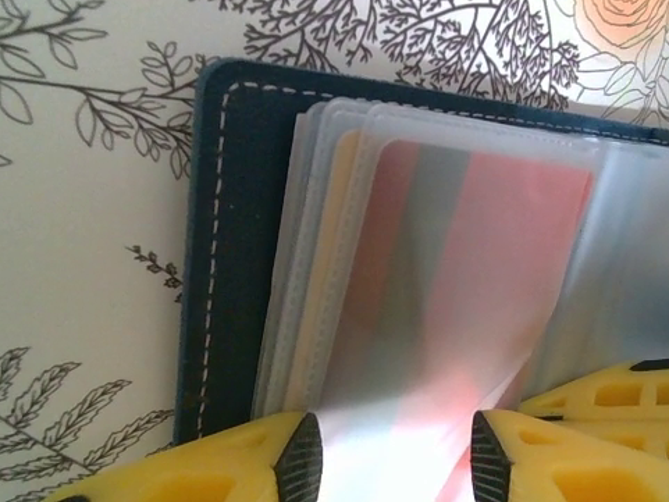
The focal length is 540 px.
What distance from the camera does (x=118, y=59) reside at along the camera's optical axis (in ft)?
0.23

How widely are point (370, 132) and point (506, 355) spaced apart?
2.40 inches

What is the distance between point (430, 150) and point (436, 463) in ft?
0.23

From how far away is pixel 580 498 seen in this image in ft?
0.22

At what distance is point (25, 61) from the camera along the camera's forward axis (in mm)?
67

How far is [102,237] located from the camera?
0.255 ft

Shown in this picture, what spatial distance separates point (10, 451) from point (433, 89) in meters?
0.09

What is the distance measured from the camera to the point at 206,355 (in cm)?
8.8

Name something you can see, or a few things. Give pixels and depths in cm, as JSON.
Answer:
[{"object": "card holder", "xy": [219, 263], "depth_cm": 8.4}]

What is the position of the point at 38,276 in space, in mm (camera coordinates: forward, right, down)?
(76, -39, 3)

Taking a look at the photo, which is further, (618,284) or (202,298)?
(618,284)

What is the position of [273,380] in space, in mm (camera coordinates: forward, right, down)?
(92, -10, 21)

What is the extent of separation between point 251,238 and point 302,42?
3.1cm

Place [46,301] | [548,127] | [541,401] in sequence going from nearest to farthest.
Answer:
[46,301], [548,127], [541,401]

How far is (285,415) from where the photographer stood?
0.289 feet

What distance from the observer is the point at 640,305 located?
5.38 inches

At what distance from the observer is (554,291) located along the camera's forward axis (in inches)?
4.53

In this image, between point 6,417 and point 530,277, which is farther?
point 530,277
